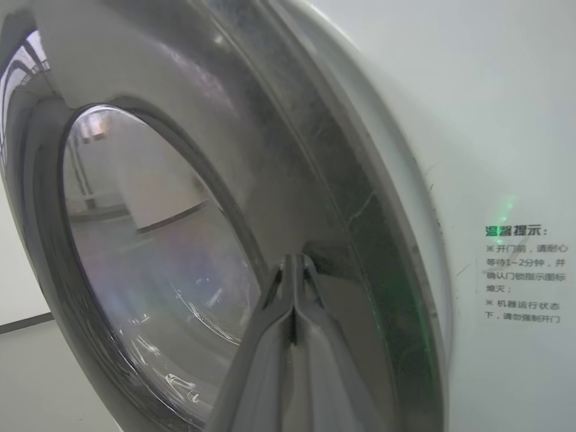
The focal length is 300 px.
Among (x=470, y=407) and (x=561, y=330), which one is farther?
(x=470, y=407)

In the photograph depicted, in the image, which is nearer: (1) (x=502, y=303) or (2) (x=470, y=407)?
(1) (x=502, y=303)

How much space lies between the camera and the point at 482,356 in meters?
0.15

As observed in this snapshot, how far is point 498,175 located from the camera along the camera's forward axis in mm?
118

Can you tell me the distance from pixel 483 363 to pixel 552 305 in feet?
0.17

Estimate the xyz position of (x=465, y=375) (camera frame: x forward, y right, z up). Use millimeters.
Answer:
(163, 98, -89)

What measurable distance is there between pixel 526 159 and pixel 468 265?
0.06 meters

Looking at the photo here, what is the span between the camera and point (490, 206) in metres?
0.13

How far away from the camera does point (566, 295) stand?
116mm

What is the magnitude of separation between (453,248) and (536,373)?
0.07m

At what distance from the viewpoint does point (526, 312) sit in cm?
12.8

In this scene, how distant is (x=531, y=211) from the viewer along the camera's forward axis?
11.5 centimetres

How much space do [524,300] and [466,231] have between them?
0.04 m

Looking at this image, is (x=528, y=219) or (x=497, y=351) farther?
(x=497, y=351)

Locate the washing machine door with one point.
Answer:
(321, 179)

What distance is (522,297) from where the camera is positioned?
0.417ft

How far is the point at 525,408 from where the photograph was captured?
0.14 meters

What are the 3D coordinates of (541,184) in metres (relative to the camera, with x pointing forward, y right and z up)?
(0.109, 0.094, 0.012)
